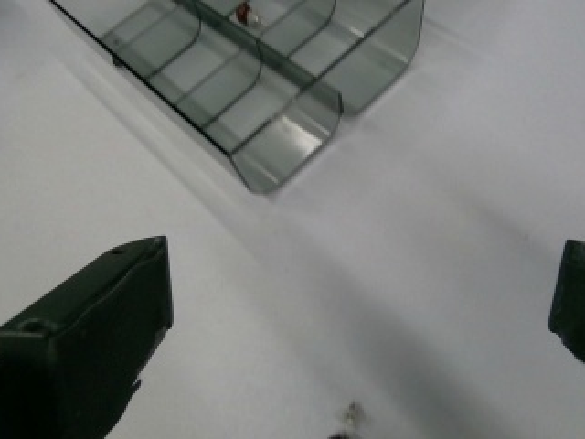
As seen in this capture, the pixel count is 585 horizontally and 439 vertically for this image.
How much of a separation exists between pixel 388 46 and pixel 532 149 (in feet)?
0.314

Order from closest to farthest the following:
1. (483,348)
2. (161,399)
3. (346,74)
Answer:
1. (483,348)
2. (161,399)
3. (346,74)

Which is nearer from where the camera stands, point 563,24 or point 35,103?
point 563,24

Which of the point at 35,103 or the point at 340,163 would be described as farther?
the point at 35,103

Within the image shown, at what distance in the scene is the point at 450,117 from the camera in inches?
7.70

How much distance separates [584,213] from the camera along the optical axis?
0.533 ft

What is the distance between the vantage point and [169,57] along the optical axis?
0.822 feet

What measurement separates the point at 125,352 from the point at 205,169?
0.493 ft

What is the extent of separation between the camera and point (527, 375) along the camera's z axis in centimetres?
14.2

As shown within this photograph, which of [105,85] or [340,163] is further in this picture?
[105,85]

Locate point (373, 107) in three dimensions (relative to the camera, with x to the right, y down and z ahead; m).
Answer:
(0.043, -0.060, 0.208)

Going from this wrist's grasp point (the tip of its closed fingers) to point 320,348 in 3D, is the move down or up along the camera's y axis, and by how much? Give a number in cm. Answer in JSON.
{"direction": "down", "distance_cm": 4.7}

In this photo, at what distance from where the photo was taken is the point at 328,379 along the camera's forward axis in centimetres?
15.8

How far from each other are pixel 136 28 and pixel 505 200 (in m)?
0.254

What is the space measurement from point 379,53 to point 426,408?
18.0 cm

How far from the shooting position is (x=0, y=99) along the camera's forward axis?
0.892 ft

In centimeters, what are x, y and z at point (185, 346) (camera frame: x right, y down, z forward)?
(-4.6, 5.6, 17.7)

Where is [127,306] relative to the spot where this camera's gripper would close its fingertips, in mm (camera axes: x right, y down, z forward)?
(-46, 9, -39)

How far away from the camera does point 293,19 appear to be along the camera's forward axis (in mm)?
245

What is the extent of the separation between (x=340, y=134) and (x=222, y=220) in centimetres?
7.5

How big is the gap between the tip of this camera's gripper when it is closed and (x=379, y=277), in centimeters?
6.5

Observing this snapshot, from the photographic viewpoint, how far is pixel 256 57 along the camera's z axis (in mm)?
231

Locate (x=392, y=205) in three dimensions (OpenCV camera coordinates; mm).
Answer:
(47, -6, 183)

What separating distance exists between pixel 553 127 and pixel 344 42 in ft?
0.396

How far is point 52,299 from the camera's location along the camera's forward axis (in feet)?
0.215

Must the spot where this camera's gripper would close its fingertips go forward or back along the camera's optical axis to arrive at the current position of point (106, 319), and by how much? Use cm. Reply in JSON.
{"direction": "back", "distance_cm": 4.4}

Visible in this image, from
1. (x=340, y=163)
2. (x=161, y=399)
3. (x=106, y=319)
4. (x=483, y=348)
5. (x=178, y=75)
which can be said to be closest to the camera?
(x=106, y=319)
